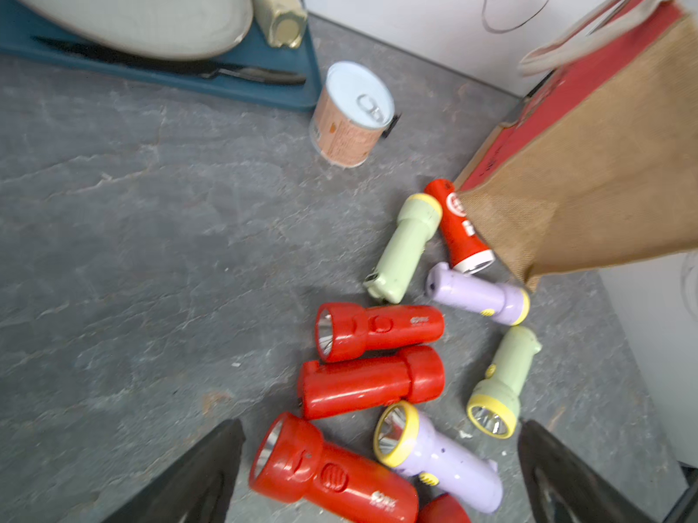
In the camera picture, the vertical way to aim at the lilac flashlight located at <413, 449> is down.
Laterally, the red flashlight located at <355, 329> lies away from the gripper tips by 1.9 centimetres left.
The forward distance from the fingertips along the approach axis to the lilac flashlight located at <413, 449> is 7.6 centimetres.
